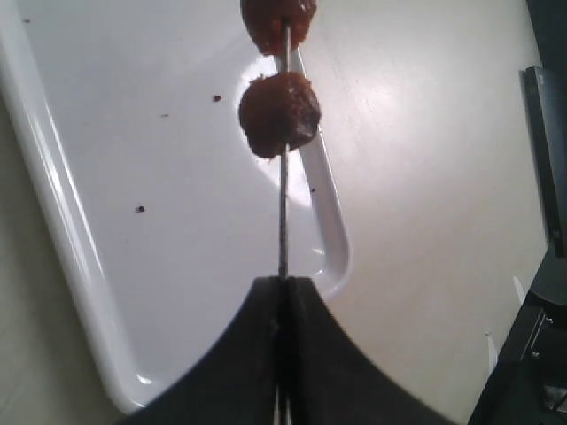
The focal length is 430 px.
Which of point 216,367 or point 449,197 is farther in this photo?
point 449,197

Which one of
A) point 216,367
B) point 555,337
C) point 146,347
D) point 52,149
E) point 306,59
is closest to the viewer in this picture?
point 216,367

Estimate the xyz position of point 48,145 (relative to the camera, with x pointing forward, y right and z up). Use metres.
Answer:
(0.198, -0.105, 0.021)

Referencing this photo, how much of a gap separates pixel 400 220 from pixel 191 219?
0.754 feet

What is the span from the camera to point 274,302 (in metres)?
0.10

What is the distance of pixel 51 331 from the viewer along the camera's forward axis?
194mm

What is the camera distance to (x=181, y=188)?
0.806ft

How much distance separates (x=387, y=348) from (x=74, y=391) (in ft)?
0.84

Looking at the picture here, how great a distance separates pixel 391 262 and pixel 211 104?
221 millimetres

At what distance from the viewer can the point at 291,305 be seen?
3.87 inches

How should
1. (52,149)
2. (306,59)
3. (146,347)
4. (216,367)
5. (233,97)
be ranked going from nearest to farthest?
(216,367), (52,149), (146,347), (233,97), (306,59)

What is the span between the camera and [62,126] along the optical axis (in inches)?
8.08

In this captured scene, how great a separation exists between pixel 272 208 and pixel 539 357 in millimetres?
430

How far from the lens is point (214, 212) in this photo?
0.855 feet

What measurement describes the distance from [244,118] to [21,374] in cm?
15.1

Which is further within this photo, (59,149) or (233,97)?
(233,97)

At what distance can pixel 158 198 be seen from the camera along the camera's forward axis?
0.23 meters

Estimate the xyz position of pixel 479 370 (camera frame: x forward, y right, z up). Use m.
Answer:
(0.488, 0.219, -0.197)

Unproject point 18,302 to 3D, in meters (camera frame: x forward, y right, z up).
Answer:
(0.186, -0.111, -0.047)

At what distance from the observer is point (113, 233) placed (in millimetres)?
216

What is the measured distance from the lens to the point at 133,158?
228mm

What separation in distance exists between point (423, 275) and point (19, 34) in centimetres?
37.6

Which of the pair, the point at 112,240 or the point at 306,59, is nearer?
the point at 112,240
